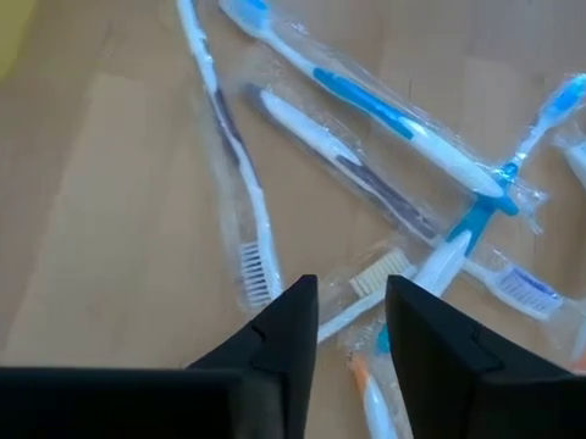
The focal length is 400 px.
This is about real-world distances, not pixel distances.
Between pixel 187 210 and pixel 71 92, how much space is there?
82 millimetres

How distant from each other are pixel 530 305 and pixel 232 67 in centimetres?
18.6

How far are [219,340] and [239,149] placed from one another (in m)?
0.088

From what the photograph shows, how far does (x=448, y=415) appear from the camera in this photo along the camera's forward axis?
0.066 meters

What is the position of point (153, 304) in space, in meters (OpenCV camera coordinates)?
(-0.062, 0.038, 0.178)

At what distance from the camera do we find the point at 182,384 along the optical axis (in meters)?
0.035

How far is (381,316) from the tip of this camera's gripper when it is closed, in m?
0.076

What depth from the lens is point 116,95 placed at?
0.649 ft

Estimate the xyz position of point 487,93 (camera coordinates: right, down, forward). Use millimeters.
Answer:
(107, -70, 212)

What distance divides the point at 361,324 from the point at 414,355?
0.321 ft

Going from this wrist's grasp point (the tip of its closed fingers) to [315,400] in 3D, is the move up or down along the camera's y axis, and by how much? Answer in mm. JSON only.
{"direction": "down", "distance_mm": 60}

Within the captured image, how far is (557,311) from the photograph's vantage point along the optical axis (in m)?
0.178

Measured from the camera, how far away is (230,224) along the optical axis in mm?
186

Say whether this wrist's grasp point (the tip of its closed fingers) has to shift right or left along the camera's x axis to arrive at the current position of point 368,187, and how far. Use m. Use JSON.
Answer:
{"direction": "right", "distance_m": 0.021}

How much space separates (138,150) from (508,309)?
7.64 inches

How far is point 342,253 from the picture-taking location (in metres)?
0.187

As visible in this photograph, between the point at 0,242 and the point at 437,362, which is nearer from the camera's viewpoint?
the point at 437,362

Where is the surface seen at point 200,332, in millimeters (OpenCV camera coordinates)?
(-41, 50, 177)

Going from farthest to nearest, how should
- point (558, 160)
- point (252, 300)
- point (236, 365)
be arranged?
point (558, 160), point (252, 300), point (236, 365)

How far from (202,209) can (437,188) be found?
116 mm

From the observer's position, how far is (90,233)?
18.3 cm

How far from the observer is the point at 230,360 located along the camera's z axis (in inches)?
2.42

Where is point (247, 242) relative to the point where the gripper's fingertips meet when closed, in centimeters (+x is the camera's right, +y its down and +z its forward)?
(-3.7, -1.0, 7.4)

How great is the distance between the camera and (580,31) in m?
0.225

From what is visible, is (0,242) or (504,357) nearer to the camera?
(504,357)

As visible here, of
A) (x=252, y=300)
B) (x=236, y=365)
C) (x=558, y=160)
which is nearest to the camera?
(x=236, y=365)
